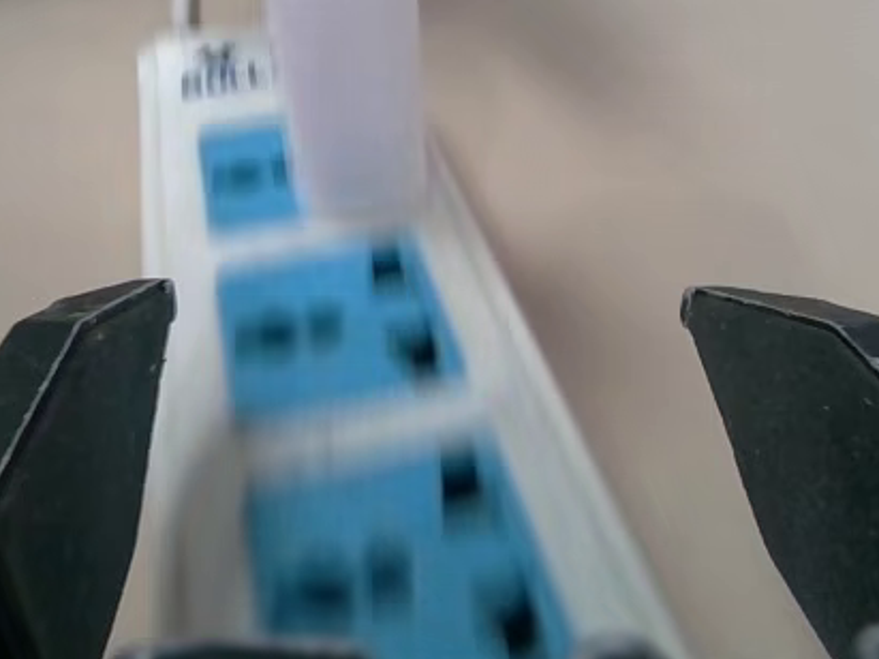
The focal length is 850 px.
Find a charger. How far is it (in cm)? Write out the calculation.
Location: (334, 58)
Endpoints: (273, 61), (421, 36)
Apparent size = √((421 − 273)² + (61 − 36)²) = 150 px
True size ≈ 2.4 cm
Depth = focal length × true size ÷ apparent size = 850 × 2.4 ÷ 150 = 13.6 cm
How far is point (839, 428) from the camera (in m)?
0.074
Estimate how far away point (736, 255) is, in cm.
17.5
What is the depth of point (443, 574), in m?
0.105
